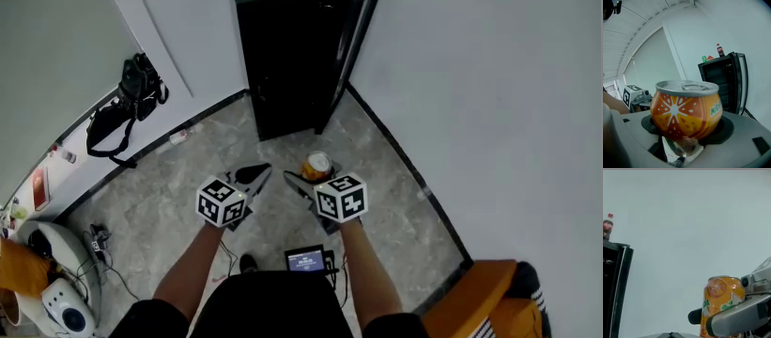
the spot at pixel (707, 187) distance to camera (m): 0.964
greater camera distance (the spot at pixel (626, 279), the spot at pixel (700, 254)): spot at pixel (700, 254)
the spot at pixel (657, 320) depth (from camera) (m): 0.786
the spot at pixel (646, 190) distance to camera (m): 1.000
